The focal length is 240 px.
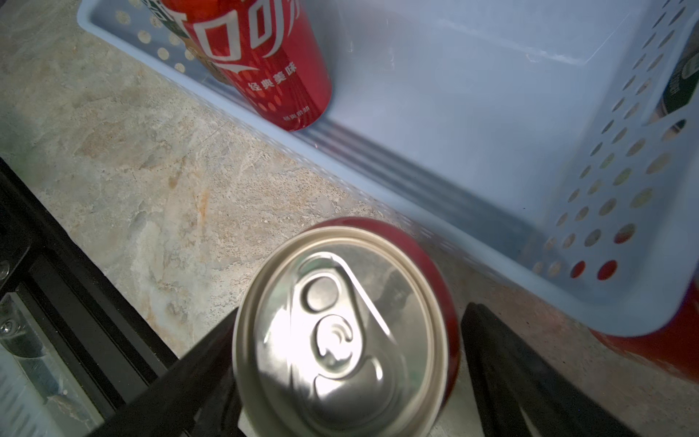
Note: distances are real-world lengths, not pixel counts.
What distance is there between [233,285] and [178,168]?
0.12 metres

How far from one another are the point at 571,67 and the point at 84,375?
0.44m

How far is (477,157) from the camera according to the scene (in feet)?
0.59

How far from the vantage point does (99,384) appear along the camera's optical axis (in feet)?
0.63

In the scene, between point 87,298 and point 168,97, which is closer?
point 87,298

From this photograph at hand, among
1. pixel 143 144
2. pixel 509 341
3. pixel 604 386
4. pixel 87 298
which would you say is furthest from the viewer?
pixel 143 144

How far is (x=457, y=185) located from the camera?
0.18m

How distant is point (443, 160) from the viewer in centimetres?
18.4

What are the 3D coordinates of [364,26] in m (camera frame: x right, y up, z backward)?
(0.010, 0.167, -0.232)

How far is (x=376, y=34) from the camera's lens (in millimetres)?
227

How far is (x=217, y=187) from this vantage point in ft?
0.71

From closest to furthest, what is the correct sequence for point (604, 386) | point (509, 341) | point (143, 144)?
point (509, 341)
point (604, 386)
point (143, 144)

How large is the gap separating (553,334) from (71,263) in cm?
38.9

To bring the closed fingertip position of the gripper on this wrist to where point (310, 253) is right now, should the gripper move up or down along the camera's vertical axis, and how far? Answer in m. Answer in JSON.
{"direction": "up", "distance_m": 0.040}

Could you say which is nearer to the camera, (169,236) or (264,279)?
(264,279)

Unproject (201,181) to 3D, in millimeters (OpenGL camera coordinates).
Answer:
(-138, 29, -222)

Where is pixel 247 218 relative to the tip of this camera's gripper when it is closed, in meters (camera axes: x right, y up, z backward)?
(-0.088, 0.049, -0.108)

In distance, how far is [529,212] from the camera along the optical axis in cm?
16.1

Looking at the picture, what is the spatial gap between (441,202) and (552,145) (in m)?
0.08

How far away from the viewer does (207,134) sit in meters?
0.23

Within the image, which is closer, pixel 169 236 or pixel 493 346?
pixel 493 346

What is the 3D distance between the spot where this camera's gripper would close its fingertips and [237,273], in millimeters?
136

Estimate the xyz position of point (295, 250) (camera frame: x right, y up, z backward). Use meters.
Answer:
(-0.018, -0.010, -0.077)

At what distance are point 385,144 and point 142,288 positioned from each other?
0.763ft

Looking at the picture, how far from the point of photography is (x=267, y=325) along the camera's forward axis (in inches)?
2.90

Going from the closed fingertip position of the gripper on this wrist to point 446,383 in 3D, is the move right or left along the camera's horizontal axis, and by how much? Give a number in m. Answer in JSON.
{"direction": "right", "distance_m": 0.024}

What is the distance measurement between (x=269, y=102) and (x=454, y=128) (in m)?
0.14
